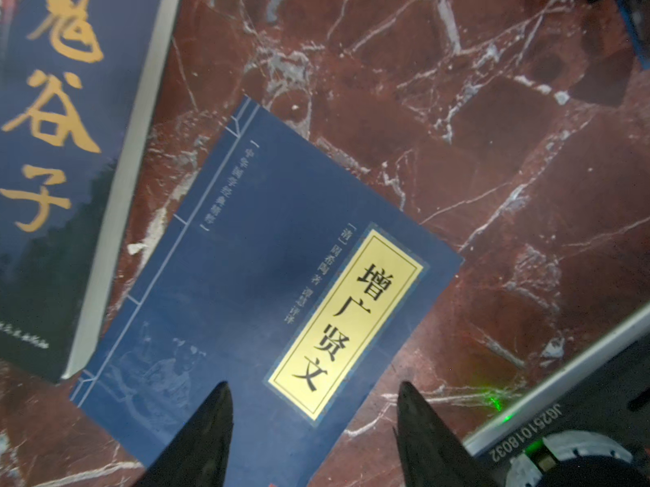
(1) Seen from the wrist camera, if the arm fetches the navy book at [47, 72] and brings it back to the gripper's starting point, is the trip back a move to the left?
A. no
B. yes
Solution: A.
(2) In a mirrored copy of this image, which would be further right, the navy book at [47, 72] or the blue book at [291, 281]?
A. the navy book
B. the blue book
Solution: A.
